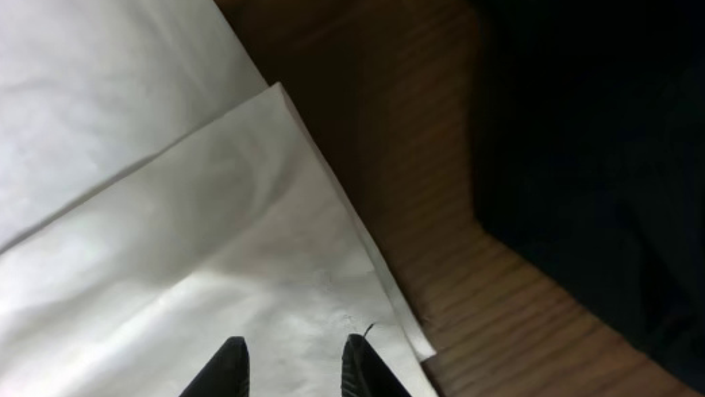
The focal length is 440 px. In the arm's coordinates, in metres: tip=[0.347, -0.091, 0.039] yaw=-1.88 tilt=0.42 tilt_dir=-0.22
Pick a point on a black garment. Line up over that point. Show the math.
Black garment: at (601, 111)
Going straight down, the gripper lands at: (301, 314)
Gap right in the image ≈ 0.073 m
Gap up in the image ≈ 0.059 m
Image right, in the arm's axes = (cos(yaw), sin(yaw)) = (cos(-1.88), sin(-1.88)) = (-0.304, -0.953)
Image up, in the arm's axes = (-sin(yaw), cos(yaw)) = (0.953, -0.304)
Move = gap right × image right + gap up × image up = 0.073 × (-0.304, -0.953) + 0.059 × (0.953, -0.304) = (0.034, -0.088) m
Goal = tip + move = (0.347, -0.091) + (0.034, -0.088) = (0.381, -0.179) m
Length of the move = √(0.034² + (-0.088)²) = 0.094 m
Lined up before the move (within 0.02 m)? 0.094 ≥ 0.02, so no
